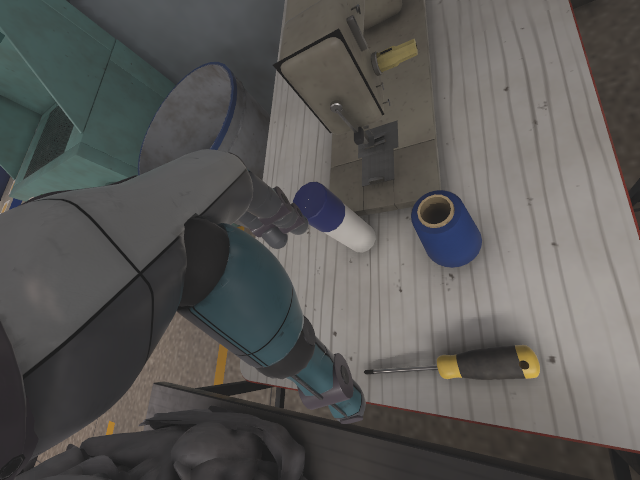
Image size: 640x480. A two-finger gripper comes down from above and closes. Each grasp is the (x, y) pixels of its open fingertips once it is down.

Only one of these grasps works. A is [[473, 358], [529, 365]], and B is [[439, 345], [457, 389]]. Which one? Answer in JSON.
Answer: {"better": "B", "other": "too_narrow"}

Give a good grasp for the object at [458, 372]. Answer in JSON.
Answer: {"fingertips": [[455, 345], [465, 386]]}

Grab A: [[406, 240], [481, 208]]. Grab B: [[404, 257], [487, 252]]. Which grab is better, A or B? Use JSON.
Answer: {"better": "A", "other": "slips"}

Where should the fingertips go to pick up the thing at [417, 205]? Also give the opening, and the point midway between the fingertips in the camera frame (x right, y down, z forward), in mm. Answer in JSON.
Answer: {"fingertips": [[410, 239], [477, 209]], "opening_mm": 74, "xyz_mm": [134, -16, 315]}

